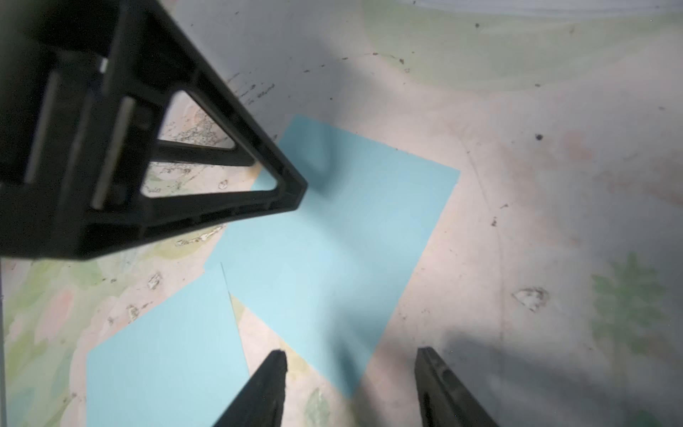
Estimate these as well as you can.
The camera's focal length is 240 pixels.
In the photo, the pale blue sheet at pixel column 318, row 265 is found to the left of the gripper.
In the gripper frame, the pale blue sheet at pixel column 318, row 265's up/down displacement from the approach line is 6 mm up.
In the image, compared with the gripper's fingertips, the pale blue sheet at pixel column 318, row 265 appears higher.
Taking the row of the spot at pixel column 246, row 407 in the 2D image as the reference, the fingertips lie above it.
